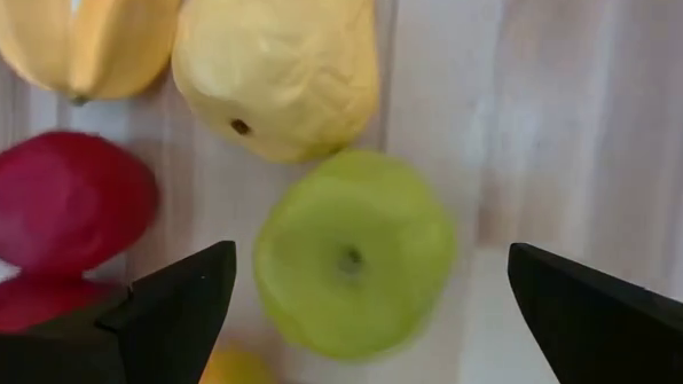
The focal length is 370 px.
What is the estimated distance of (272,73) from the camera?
0.113 m

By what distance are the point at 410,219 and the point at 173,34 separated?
0.141m

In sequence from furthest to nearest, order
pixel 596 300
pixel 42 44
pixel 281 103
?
pixel 42 44 > pixel 281 103 > pixel 596 300

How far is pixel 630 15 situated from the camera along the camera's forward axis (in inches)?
5.95

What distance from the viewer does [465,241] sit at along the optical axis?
17.0cm

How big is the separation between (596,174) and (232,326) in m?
0.187

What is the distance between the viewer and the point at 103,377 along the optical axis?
0.182ft

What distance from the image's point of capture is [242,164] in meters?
0.184

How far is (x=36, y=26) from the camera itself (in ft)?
0.449

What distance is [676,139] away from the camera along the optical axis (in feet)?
0.501

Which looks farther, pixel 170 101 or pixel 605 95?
pixel 170 101

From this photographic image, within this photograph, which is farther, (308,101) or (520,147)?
(520,147)

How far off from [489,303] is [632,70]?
0.115 m

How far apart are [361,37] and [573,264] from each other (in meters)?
0.092

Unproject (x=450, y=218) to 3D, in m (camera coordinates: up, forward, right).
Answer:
(-0.012, 0.170, 0.050)

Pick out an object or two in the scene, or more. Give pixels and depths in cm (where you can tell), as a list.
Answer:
- red fruit [61, 200]: 14.7 cm
- yellow pear [279, 67]: 11.2 cm
- green apple [353, 251]

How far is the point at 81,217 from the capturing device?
0.492ft

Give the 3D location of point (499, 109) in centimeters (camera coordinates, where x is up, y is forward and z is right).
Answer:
(3.6, 16.3, 6.9)
